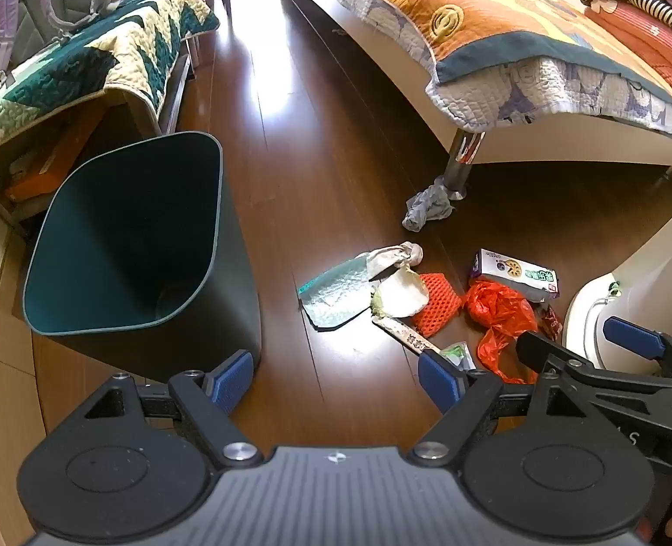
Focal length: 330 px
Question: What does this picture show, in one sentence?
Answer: A two-jawed gripper with blue pads is held above a wooden bedroom floor where litter lies near an empty bin.

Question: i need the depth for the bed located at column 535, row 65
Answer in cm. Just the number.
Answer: 30.4

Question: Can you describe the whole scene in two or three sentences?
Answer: A black and grey gripper points down at a shiny brown wooden floor scattered with wrappers, crumpled paper, a small box and a red plastic bag. An empty dark bin stands on the left. Beds or similar furniture with patterned covers are at the top of the view.

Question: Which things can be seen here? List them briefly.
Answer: Bin, wrappers, crumpled paper, red bag, small box, patterned bedding, gripper

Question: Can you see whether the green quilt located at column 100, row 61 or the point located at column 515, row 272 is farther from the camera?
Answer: point located at column 515, row 272

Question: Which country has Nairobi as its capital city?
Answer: Nairobi is the capital of Kenya.

